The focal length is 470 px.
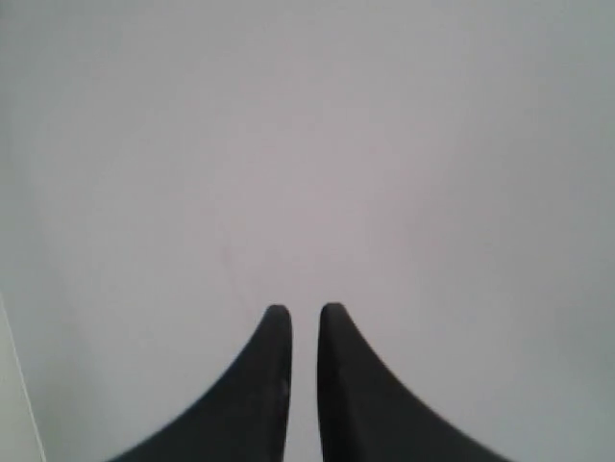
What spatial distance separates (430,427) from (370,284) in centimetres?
34.2

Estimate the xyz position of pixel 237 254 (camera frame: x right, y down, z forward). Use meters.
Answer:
(-0.062, 0.039, 0.427)

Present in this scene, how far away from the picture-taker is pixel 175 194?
0.44m

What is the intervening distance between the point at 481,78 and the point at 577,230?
145mm

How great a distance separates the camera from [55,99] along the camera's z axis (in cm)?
45.9

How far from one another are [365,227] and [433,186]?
67 millimetres

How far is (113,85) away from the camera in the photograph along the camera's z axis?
0.45 metres

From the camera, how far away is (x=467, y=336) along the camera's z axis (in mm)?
394

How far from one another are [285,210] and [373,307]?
0.372ft

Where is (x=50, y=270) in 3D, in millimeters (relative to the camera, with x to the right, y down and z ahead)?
(-245, 57, 457)

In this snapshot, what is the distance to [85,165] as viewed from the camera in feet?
1.49

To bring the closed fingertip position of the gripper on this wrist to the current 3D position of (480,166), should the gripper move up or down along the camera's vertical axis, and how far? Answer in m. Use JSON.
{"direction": "up", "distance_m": 0.070}

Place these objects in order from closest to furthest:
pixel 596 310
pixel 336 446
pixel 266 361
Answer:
1. pixel 336 446
2. pixel 266 361
3. pixel 596 310

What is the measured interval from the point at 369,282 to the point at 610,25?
0.28 metres

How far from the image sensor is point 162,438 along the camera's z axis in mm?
63

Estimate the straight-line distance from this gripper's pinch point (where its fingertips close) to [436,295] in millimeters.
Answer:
301

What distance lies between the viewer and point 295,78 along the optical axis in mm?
422

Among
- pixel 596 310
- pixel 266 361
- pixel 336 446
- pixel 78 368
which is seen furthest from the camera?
pixel 78 368

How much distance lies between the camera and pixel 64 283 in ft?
1.49

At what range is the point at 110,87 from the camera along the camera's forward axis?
0.45 metres

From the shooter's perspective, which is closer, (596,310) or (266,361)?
(266,361)

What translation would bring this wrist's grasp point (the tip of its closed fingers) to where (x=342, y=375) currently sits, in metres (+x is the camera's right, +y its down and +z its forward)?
(0.007, -0.003, -0.035)

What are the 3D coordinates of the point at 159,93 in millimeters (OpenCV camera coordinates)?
(-137, -109, 442)

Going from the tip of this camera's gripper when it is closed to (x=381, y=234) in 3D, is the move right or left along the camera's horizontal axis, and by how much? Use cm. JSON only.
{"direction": "right", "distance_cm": 6.5}

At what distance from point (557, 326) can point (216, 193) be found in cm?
30.7

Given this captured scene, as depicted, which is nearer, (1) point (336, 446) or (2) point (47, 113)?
(1) point (336, 446)

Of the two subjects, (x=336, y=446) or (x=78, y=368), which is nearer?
(x=336, y=446)
